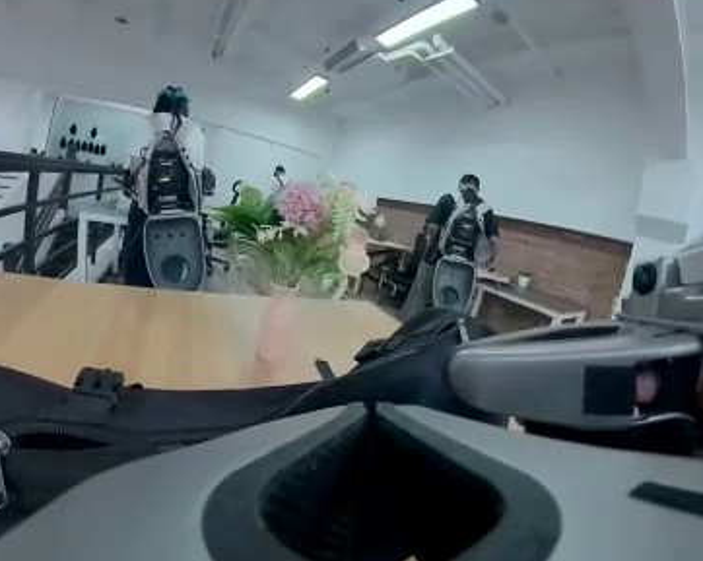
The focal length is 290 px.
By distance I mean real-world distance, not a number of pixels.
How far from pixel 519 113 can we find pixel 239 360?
3601 mm

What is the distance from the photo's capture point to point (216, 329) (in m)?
0.530

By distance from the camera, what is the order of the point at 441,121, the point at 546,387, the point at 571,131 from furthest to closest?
the point at 441,121 > the point at 571,131 > the point at 546,387

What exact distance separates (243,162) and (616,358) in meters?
6.020

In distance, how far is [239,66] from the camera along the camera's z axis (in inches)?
179.75

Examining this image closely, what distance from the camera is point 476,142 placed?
3151 mm

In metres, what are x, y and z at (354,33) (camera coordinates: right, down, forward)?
(0.009, -3.230, 3.124)

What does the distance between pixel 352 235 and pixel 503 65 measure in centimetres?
359.3

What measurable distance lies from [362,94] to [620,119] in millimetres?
3852

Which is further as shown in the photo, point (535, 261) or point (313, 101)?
point (313, 101)

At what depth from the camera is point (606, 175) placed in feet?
6.598

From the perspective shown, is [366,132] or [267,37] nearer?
[267,37]

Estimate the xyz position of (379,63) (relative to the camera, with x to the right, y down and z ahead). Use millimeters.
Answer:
(342, -2802, 3212)

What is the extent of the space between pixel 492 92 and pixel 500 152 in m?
0.680

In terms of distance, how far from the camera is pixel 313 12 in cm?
285.5

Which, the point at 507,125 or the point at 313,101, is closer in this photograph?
the point at 507,125

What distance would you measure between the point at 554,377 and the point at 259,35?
17.669 feet

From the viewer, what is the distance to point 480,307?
312.5 centimetres

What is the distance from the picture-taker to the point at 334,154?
19.315 feet

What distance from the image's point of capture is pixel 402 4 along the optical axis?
2353 mm

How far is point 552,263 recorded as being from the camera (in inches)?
98.55

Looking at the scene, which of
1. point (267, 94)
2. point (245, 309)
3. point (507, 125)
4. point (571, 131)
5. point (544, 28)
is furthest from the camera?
point (267, 94)

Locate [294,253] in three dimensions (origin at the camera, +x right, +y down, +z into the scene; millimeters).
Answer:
(-80, -38, 403)
